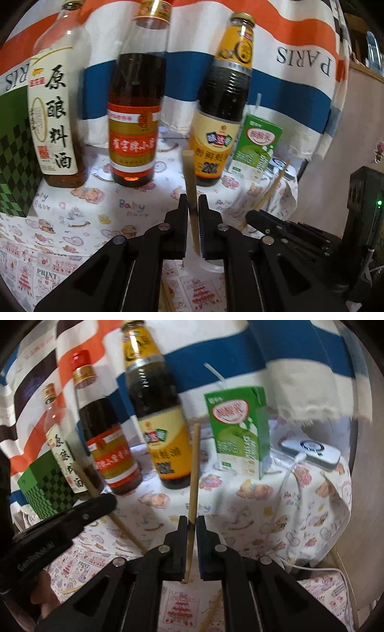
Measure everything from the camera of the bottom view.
farther from viewpoint the point at column 230, row 553 vs the point at column 123, row 379 - the point at column 123, row 379
farther from viewpoint the point at column 80, row 542 vs the green carton at column 240, row 433 - the point at column 80, row 542
the point at column 93, row 409 z-depth - 16 cm
the point at column 230, row 377 depth value - 15 cm
distance the green carton at column 240, row 433 to the point at column 230, row 553 - 13 cm
